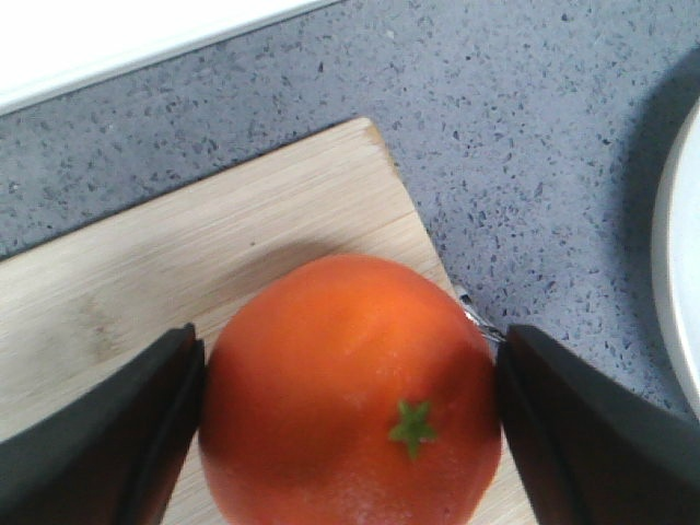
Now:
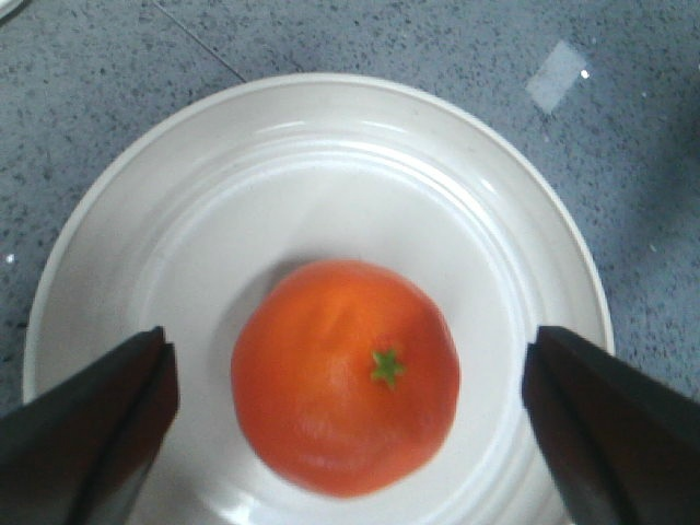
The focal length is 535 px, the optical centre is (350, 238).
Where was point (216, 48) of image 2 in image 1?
out of view
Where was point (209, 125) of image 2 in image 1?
out of view
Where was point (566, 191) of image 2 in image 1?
out of view
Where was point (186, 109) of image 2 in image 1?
out of view
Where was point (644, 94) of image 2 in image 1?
out of view
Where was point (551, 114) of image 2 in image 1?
out of view
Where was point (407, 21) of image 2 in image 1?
out of view
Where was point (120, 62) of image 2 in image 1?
out of view
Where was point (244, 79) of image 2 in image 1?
out of view
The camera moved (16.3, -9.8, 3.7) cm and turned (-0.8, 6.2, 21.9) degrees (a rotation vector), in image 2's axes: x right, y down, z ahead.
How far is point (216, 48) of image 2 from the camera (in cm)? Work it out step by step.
Match in image 1: out of view, so can't triangulate
Depth ≈ 21.5 cm
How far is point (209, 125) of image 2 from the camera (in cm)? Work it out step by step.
Match in image 1: out of view, so can't triangulate
Depth ≈ 18.4 cm
